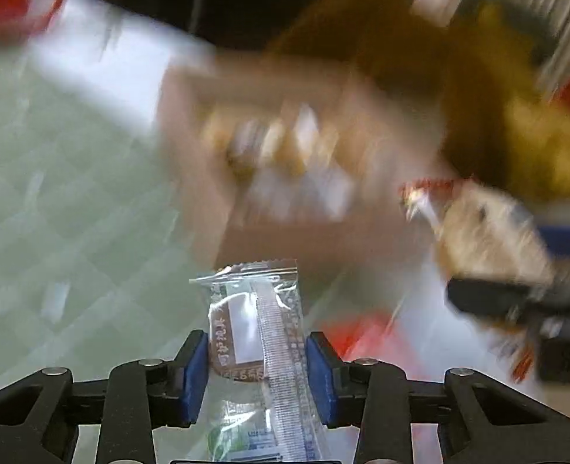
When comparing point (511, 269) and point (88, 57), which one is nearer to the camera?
point (511, 269)

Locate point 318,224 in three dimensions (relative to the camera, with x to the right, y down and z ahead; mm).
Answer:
(22, -5, 285)

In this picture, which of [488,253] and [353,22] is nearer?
[488,253]

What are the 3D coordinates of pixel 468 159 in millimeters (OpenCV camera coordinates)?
(285, -112, 635)

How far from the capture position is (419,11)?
701 millimetres

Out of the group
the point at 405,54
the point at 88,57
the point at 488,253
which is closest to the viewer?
the point at 488,253

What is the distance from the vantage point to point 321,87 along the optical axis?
426 millimetres

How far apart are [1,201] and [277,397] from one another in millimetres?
254

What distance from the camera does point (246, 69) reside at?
0.388 meters

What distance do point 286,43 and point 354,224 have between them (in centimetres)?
60.0

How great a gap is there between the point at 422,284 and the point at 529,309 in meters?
0.205

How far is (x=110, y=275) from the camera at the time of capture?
0.262 metres

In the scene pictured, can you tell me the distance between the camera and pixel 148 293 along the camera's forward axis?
262 millimetres

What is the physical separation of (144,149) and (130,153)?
13 millimetres

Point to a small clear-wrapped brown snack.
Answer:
(256, 349)

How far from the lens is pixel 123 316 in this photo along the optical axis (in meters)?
0.245

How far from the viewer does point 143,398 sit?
81 mm

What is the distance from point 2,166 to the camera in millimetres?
295
